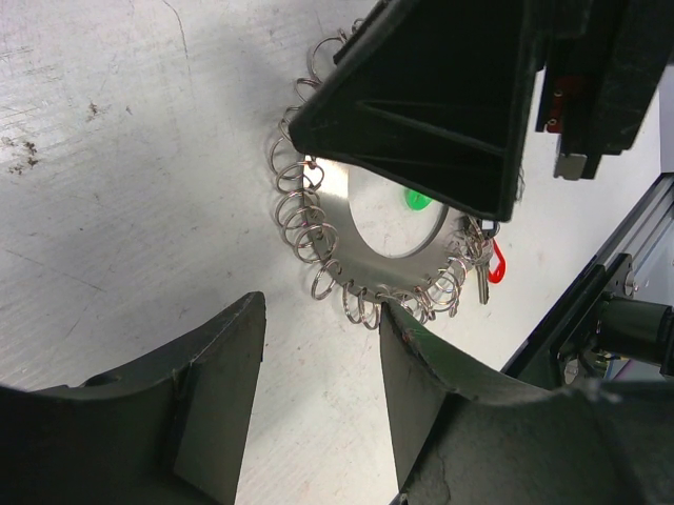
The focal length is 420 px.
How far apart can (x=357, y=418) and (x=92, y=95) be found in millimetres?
204

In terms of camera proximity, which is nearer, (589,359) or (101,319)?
(101,319)

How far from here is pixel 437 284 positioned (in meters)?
0.271

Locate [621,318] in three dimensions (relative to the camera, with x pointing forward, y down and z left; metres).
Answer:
(0.417, 0.062, -0.292)

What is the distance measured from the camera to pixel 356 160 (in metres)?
0.140

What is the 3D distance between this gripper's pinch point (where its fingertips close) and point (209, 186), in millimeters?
69

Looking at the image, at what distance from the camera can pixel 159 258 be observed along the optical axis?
162 millimetres

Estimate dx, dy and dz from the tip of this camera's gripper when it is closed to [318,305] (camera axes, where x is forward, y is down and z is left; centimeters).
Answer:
(6.4, 0.8, 0.3)

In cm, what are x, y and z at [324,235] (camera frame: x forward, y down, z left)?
(20.9, -1.1, 0.5)

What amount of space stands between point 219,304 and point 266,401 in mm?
56

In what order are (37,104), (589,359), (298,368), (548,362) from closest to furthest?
1. (37,104)
2. (298,368)
3. (548,362)
4. (589,359)

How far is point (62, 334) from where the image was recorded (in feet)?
0.473

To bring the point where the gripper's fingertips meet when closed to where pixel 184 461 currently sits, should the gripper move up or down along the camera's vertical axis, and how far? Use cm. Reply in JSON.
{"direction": "down", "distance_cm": 2.0}

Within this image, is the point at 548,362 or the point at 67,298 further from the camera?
the point at 548,362

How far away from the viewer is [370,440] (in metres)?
0.250

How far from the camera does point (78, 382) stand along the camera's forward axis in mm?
149

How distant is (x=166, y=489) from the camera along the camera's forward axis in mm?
73

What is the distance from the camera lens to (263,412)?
0.200 m

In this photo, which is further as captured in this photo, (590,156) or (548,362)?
(548,362)

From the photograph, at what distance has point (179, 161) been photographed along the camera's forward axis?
0.162 metres

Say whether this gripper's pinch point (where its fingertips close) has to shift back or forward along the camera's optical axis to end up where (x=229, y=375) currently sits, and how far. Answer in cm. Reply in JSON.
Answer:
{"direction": "back", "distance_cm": 4.6}

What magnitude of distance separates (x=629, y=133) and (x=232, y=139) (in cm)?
13.9

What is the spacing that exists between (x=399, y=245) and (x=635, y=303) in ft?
1.078

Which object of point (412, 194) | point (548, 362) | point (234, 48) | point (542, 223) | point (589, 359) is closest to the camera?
point (234, 48)

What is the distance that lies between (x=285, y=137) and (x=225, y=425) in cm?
13.1

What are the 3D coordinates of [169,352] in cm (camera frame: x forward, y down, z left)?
(9.1, 2.1, 3.7)

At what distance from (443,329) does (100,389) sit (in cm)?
24.9
